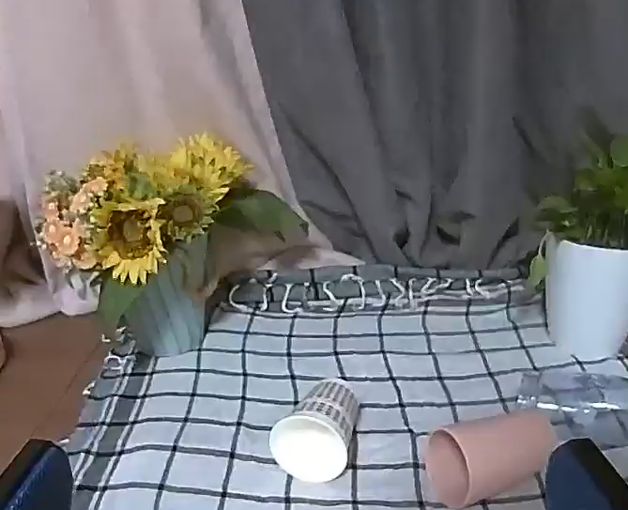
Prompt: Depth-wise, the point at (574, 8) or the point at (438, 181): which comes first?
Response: point at (574, 8)

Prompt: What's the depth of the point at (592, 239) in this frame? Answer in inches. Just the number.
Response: 24.9

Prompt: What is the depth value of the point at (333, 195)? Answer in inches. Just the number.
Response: 33.4

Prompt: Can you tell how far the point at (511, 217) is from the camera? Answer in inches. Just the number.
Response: 31.1

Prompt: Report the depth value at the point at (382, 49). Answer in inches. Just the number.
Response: 27.9

